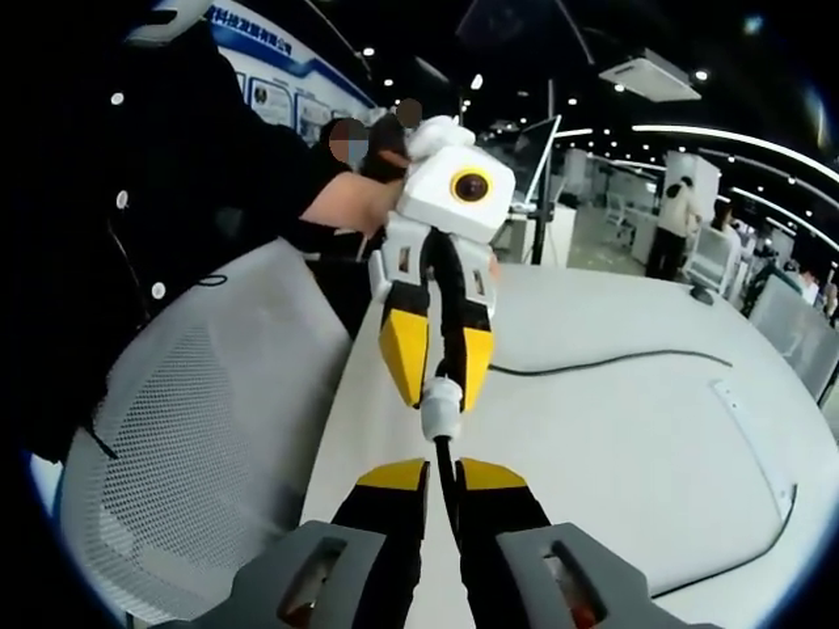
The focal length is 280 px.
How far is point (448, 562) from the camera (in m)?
0.151
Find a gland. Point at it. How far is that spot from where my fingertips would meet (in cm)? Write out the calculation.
Where the fingertips would meet: pixel (438, 453), depth ~ 12.5 cm
Gland: pixel (441, 408), depth ~ 12.8 cm
Ahead = object depth - fingertip depth = 12.8 - 12.5 = 0.3 cm
Right of the fingertips ~ 0.1 cm
Down from the fingertips ~ -2.3 cm
Straight-line distance = sqrt(ahead**2 + right**2 + down**2) = sqrt(0.3**2 + 0.1**2 + (-2.3)**2) = 2.3 cm
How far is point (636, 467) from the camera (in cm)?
20.1
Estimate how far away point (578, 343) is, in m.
0.383
